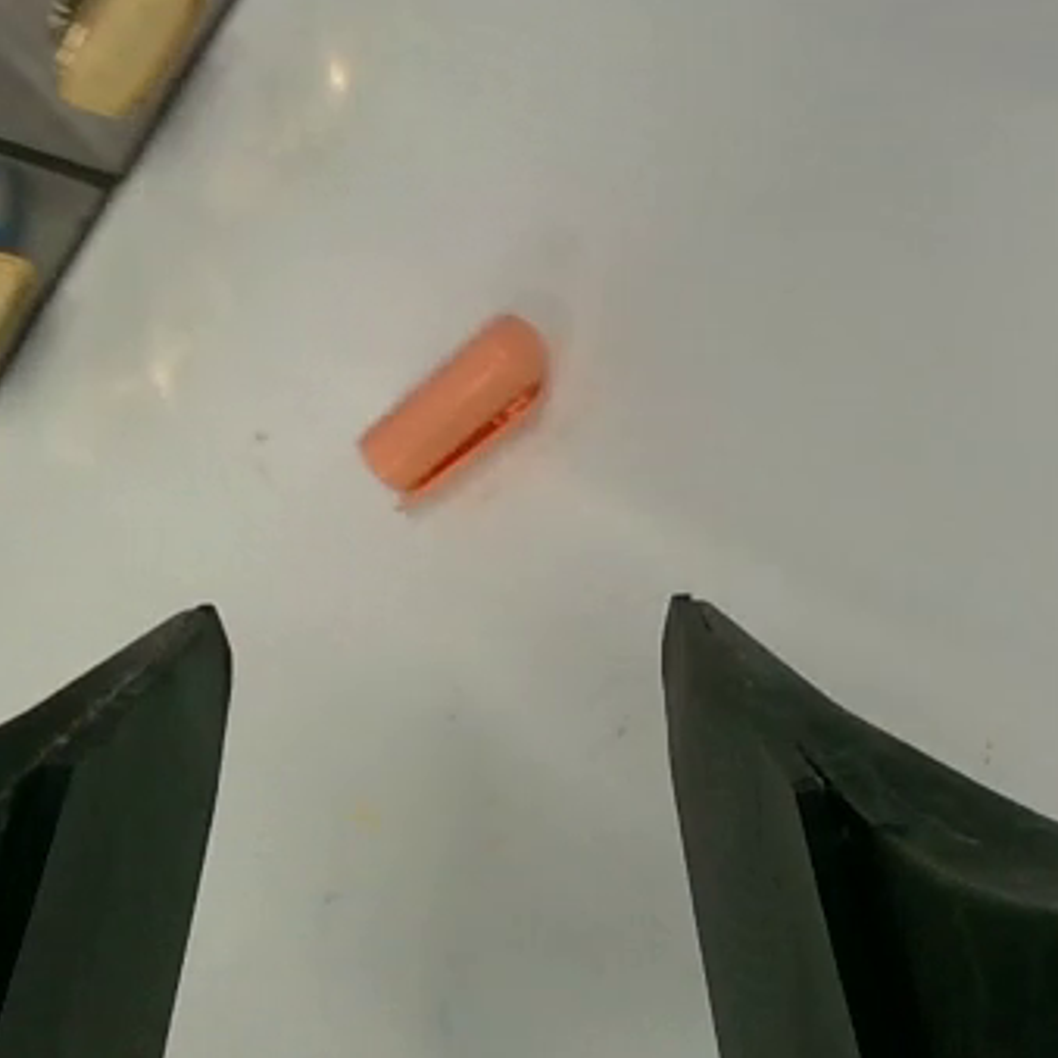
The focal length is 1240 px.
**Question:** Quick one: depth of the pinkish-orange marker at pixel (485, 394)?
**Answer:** Approximately 241 mm

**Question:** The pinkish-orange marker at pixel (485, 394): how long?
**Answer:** Approximately 42 mm

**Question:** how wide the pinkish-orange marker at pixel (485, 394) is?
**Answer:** Approximately 19 mm

